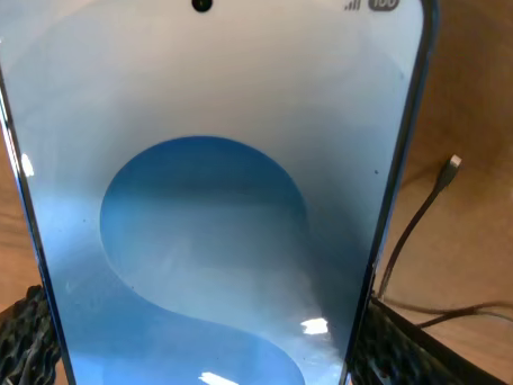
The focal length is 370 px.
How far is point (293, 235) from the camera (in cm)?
8.0
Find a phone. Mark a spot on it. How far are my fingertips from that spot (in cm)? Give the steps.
Where the fingertips would meet: at (209, 312), depth ≈ 9.5 cm
Phone: at (208, 99), depth ≈ 6.8 cm
Forward = object depth - fingertip depth = 6.8 - 9.5 = -2.7 cm
Right of the fingertips ≈ 0.0 cm
Down from the fingertips ≈ -4.9 cm
Total distance = √(forward² + right² + down²) = √((-2.7)² + 0.0² + (-4.9)²) = 5.6 cm
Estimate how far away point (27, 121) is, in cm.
7.1
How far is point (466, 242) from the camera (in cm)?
32.5
